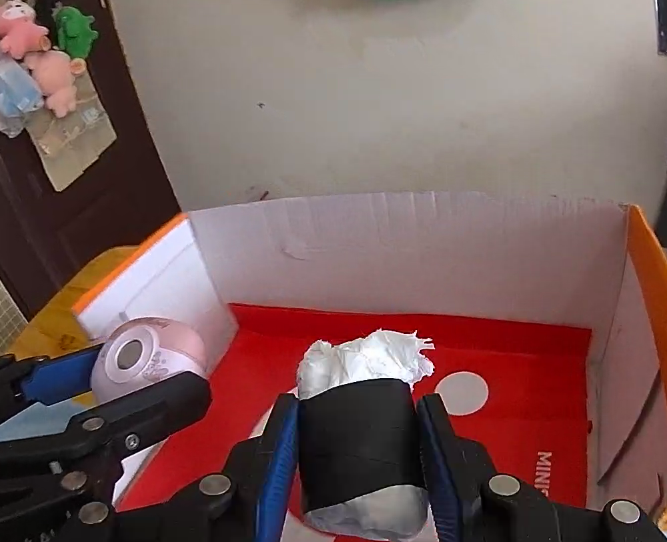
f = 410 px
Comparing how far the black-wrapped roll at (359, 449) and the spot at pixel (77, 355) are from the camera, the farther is the spot at pixel (77, 355).
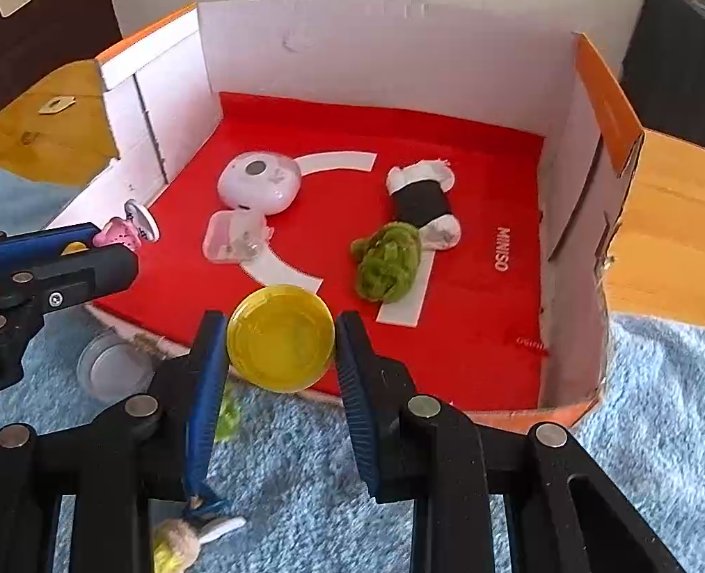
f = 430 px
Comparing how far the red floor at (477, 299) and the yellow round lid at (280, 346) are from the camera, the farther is the red floor.
